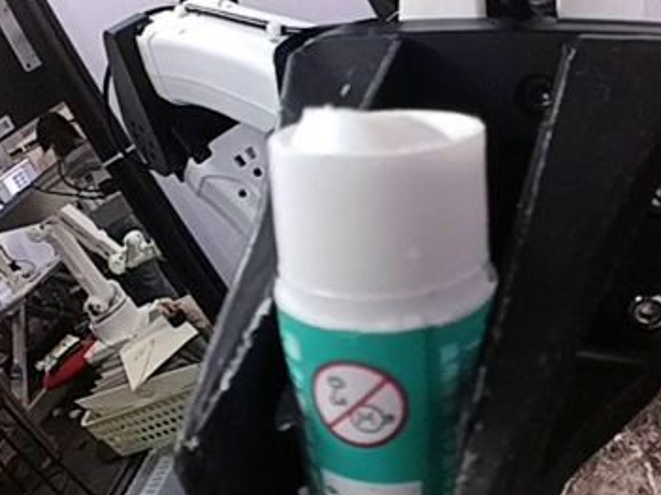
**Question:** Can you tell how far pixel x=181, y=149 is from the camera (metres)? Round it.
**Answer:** ~0.43 metres.

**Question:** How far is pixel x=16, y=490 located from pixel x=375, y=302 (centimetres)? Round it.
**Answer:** ~304 centimetres.

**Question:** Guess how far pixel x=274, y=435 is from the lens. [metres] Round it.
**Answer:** ~0.07 metres.

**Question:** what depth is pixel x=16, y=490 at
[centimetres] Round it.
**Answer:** ~253 centimetres.

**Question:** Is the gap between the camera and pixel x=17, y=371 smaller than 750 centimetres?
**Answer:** Yep.

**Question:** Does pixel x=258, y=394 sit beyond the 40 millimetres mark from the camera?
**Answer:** Yep.

